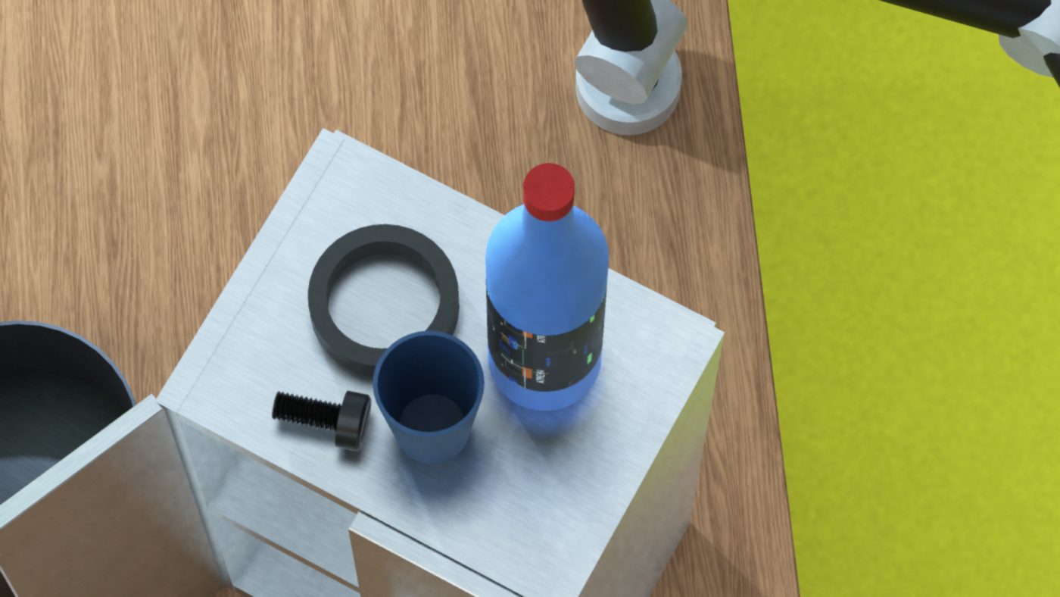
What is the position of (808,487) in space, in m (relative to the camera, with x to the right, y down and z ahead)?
(0.304, 0.206, 3.458)

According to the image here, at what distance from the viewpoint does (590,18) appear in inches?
100.01

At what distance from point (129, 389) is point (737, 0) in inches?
54.11

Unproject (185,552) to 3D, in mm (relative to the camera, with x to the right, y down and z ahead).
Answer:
(-260, 192, 2390)

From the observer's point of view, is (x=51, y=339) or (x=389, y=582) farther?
(x=51, y=339)

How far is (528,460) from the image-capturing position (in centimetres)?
209.1

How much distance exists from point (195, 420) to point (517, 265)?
12.03 inches

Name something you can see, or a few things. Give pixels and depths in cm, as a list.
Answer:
- cup (429, 393): 210.1 cm

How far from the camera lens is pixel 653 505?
2.23 m

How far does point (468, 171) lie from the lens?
2.66 metres

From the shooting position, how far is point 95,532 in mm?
2208

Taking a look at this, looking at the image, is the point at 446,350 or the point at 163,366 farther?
the point at 163,366

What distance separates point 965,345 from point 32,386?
50.61 inches

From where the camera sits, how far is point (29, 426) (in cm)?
257.7

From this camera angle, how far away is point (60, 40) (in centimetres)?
270.0

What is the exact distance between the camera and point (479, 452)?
2.09 m

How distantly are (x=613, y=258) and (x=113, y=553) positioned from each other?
1.835ft

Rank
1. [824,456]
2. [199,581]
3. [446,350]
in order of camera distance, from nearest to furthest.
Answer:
[446,350], [199,581], [824,456]
